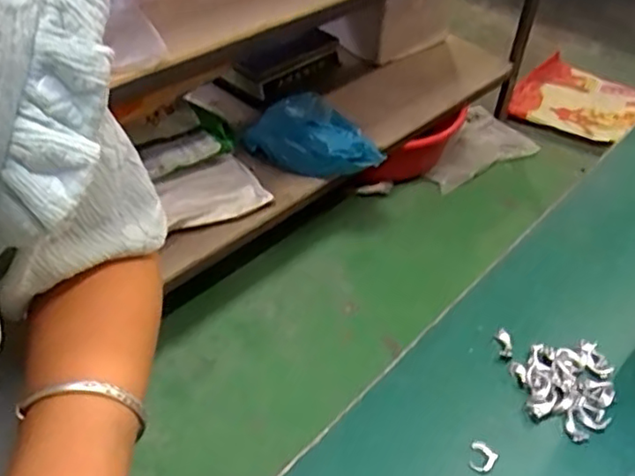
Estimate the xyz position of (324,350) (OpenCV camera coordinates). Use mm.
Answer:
(15, 220, 1214)

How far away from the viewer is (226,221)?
115.6 cm

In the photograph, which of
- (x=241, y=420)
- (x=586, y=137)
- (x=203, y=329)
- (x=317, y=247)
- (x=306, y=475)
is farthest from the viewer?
(x=586, y=137)

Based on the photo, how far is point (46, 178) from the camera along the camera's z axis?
236 millimetres

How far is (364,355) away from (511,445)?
888 mm

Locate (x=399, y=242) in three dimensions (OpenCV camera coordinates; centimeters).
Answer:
(20.1, 1.2, 151.1)

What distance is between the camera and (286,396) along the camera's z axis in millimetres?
1143

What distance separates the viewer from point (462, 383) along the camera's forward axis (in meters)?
0.35

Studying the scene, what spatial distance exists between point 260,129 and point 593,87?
3.726 feet

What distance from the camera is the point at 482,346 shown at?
36.2 cm

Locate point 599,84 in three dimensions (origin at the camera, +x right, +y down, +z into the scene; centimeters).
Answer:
(86.0, -47.0, 189.6)

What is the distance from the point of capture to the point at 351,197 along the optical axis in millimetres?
1558

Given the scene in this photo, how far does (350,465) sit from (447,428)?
0.06m

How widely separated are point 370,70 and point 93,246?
1.46 m

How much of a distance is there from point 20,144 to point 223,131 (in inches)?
40.63

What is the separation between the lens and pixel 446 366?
354 millimetres

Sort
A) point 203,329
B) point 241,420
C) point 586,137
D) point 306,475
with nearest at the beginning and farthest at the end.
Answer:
point 306,475 → point 241,420 → point 203,329 → point 586,137

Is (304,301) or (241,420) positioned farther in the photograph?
(304,301)

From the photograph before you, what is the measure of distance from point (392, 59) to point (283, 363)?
0.93 m

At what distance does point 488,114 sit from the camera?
179.2cm

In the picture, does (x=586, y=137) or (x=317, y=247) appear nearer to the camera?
(x=317, y=247)

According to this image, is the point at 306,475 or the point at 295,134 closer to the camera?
the point at 306,475

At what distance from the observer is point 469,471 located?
0.31m
